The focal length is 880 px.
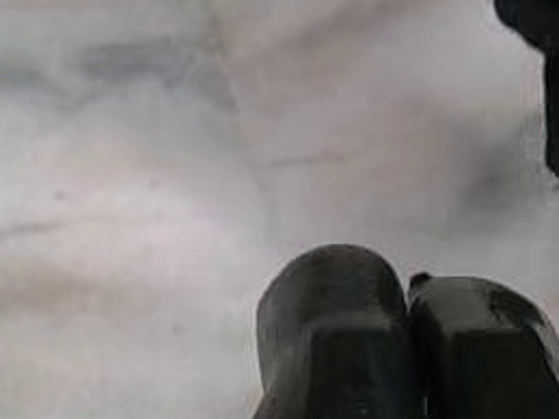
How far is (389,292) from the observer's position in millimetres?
89

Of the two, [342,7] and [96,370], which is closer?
[96,370]

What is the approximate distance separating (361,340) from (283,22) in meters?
0.775

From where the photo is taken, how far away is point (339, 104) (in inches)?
31.51

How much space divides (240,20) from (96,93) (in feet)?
0.501

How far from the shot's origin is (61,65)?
0.785 m

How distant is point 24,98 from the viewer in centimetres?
77.0

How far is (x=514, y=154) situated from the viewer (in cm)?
80.2

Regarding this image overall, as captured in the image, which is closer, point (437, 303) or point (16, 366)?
point (437, 303)

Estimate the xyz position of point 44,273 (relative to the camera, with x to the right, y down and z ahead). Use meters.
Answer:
(-0.191, 0.052, 0.715)

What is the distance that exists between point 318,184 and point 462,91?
0.567ft

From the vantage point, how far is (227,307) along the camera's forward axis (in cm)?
72.0

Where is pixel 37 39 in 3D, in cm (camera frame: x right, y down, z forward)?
(-21.8, -15.2, 79.3)

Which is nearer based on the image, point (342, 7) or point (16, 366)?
point (16, 366)

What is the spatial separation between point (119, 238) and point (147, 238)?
23 millimetres

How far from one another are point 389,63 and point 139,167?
25.5cm

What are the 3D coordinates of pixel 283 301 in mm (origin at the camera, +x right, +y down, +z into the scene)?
(0, 10, 94)

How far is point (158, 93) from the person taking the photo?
78.3 centimetres

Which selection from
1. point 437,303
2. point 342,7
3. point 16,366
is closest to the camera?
point 437,303

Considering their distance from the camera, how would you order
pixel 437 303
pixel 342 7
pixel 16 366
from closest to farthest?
pixel 437 303 < pixel 16 366 < pixel 342 7

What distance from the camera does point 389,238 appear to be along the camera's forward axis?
2.496 feet

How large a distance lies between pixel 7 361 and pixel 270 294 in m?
0.632

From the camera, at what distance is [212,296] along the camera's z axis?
0.721m
